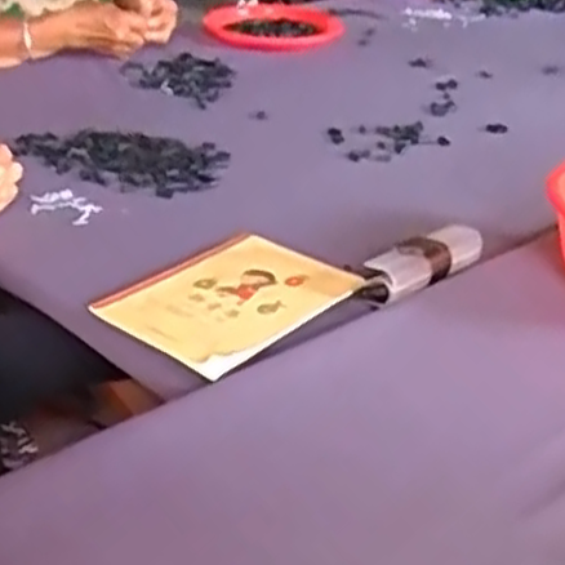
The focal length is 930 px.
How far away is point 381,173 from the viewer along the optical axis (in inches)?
46.37

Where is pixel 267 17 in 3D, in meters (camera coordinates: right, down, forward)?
(-0.029, -0.479, 1.761)

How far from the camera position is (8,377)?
3.257ft

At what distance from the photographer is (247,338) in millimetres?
781

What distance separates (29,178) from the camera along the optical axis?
3.443ft

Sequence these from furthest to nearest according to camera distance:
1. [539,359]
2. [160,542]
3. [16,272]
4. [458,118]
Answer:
[458,118] > [16,272] > [539,359] > [160,542]

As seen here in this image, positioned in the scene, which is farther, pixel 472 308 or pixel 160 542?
pixel 472 308

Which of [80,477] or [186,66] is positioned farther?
[186,66]

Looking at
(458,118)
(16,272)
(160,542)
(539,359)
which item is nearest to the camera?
(160,542)

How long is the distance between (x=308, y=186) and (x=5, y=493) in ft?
2.11

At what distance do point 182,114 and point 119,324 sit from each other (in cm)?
60.4

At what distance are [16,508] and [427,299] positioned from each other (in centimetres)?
43.4

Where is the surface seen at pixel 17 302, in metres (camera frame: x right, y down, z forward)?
(-0.282, 0.022, 0.981)

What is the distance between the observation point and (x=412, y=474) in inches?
24.53

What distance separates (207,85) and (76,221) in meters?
0.50

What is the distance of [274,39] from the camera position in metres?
1.68

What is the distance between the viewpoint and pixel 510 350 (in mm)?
784

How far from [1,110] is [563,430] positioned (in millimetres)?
944

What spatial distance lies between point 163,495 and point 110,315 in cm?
26.7

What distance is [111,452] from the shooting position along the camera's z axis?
23.48 inches

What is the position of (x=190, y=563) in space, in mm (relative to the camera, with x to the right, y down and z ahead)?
(-54, 165, 531)

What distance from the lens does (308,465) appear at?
2.014 ft

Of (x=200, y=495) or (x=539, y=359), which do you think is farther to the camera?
(x=539, y=359)
